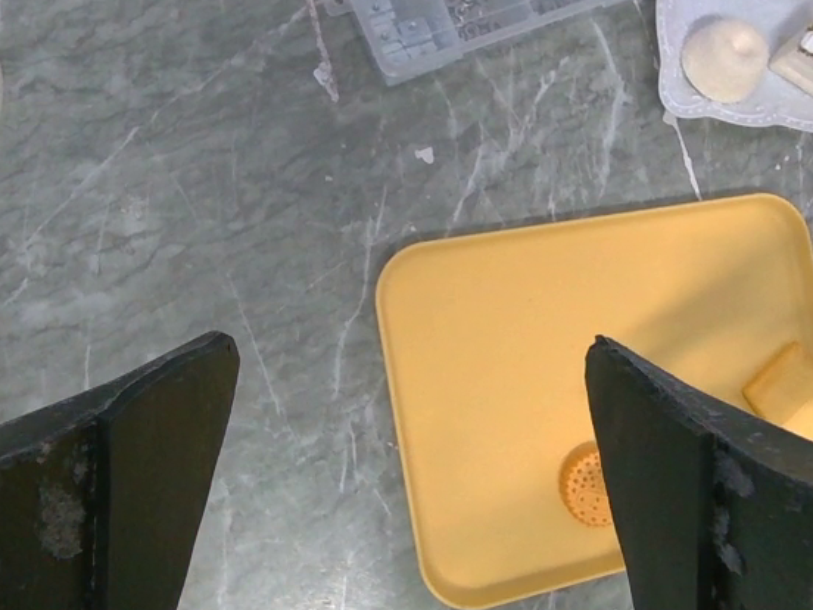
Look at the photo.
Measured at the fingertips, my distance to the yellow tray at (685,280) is 33.4 centimeters.
